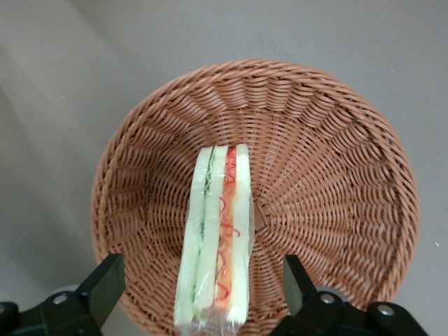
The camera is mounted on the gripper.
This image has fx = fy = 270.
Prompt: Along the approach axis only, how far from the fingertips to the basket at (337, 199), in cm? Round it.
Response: About 12 centimetres, forward only.

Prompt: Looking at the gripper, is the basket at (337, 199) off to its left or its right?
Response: For the basket at (337, 199), it's right.

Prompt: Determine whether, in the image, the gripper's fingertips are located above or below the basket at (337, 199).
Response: The gripper's fingertips appear below the basket at (337, 199) in the image.

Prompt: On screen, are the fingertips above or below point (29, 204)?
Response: The fingertips appear below point (29, 204) in the image.

